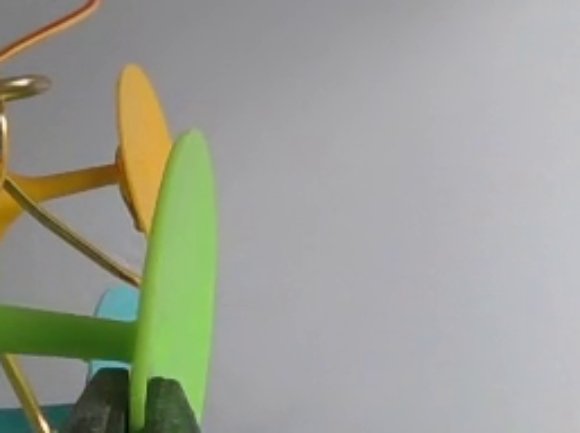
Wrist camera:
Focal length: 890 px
the depth at the spot at pixel column 294, row 285? (in mm) Answer in JSON.
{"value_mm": 769}
What's the as-the-crow-flies distance from the spot at pixel column 294, row 285 to the spot at pixel column 77, row 127? (in mm) Answer in JSON.
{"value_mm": 238}
Along the viewing direction, how far away is the spot at pixel column 477, row 43? (in mm) Answer in JSON.
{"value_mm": 755}
Estimate depth: the spot at pixel column 569, row 50. (in mm) Answer in JSON.
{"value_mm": 751}
What's the as-the-crow-flies distance from the spot at pixel column 427, row 57 to the spot at pixel column 569, row 50? (in mm) Answer in JSON.
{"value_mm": 111}
How far is the spot at pixel column 222, row 404 from me, looking through this camera? (in mm) Answer in JSON.
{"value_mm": 775}
